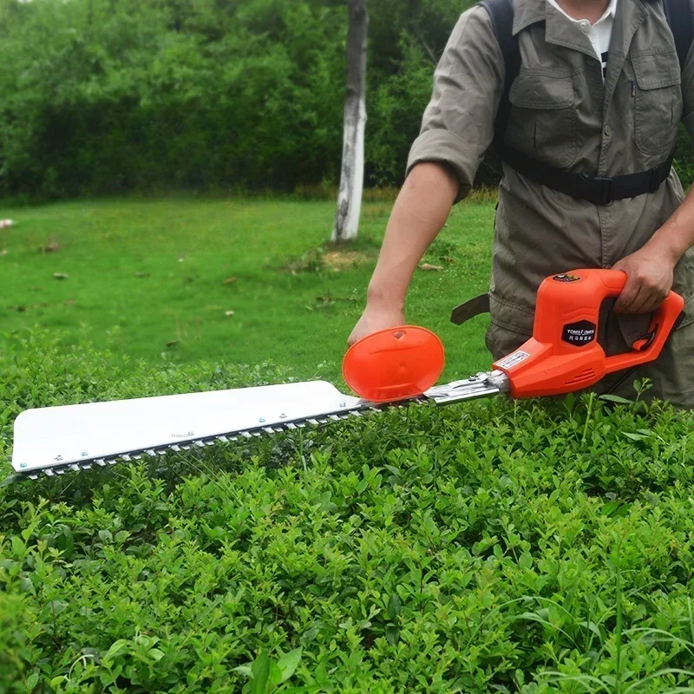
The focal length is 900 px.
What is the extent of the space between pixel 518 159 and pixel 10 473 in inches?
69.3

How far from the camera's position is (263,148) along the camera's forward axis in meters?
12.4

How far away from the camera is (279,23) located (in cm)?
1298

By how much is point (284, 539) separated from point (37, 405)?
198 centimetres

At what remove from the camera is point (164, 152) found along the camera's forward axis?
1413cm

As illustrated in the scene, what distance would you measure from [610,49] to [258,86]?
1049cm

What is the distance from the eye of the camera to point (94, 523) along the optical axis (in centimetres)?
231

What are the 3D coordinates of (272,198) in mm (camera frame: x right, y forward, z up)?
(-1001, 12156, 2008)

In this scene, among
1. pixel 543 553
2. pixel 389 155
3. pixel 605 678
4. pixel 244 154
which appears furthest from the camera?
pixel 244 154

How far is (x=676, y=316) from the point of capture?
271cm

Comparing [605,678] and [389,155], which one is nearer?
[605,678]

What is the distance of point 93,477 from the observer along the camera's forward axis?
8.30 feet

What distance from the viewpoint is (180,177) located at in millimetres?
13734

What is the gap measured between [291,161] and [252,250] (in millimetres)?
3054

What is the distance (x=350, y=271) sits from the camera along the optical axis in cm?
786

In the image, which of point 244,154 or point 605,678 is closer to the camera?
point 605,678

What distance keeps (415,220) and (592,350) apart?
0.65m

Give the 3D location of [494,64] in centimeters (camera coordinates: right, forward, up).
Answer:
(43, 261, 82)

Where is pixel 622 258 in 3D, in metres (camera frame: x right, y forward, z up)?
(0.84, 2.75, 0.27)

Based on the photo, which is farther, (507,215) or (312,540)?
(507,215)

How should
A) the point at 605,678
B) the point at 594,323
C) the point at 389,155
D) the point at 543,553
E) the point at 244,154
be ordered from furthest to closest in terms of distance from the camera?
the point at 244,154
the point at 389,155
the point at 594,323
the point at 543,553
the point at 605,678

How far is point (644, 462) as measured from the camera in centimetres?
256

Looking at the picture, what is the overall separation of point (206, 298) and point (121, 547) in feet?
19.3
